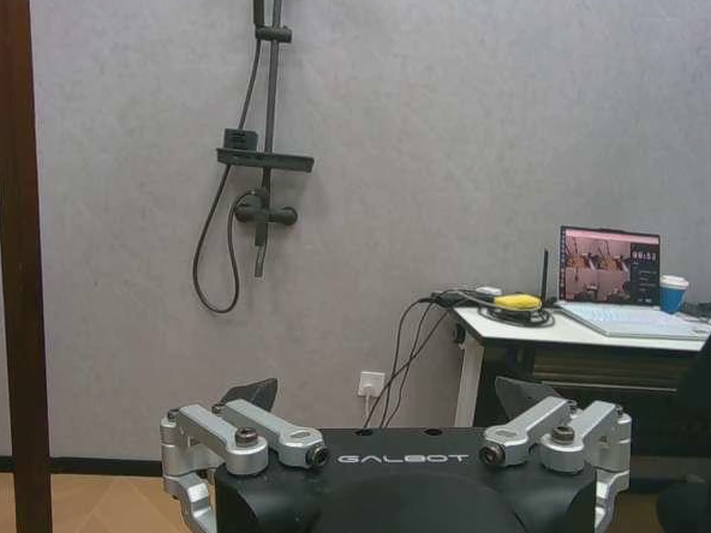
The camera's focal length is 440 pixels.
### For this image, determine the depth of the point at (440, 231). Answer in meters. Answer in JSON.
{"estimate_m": 1.37}

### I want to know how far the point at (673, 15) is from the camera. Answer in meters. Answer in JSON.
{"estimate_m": 1.32}

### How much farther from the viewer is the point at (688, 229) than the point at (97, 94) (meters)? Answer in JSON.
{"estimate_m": 0.20}

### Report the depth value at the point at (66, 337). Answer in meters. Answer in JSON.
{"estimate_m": 1.32}

